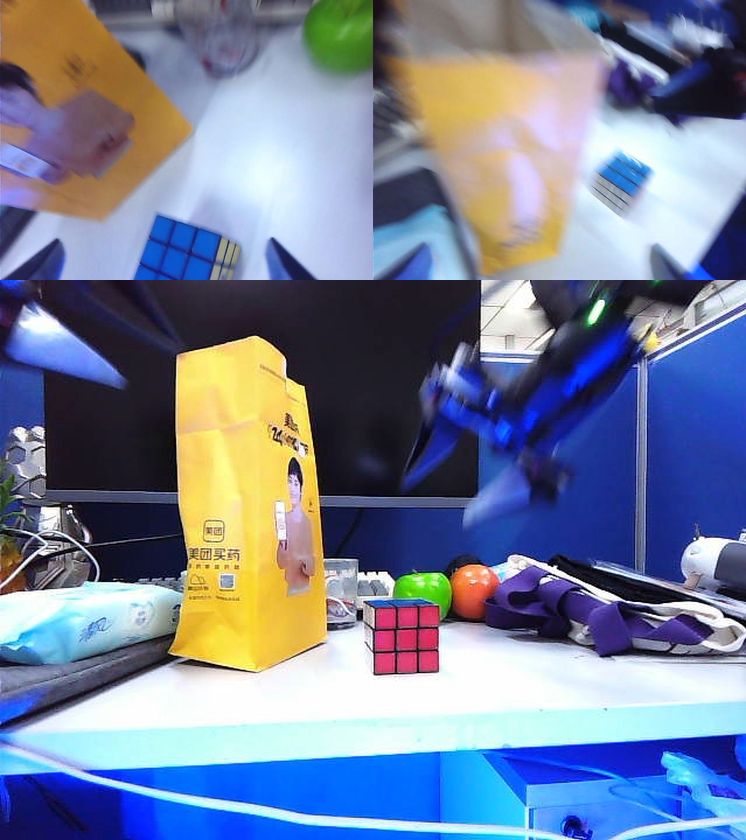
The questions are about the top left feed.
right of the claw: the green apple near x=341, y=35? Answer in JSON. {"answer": true}
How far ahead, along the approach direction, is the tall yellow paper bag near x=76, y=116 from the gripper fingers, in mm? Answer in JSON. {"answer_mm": 115}
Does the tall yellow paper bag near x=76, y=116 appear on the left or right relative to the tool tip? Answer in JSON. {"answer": "left"}
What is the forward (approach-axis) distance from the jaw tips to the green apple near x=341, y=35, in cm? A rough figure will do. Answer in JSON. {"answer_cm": 18}
